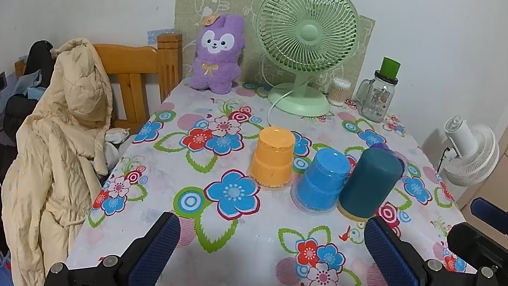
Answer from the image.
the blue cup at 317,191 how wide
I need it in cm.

approx. 5.9 centimeters

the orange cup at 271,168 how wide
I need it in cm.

approx. 5.8 centimeters

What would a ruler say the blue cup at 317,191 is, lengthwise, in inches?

approx. 4.1 inches

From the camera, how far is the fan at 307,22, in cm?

approx. 38.2 centimeters

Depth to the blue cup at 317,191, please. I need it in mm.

approx. 303 millimeters

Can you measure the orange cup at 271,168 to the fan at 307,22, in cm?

approx. 29.1 centimeters

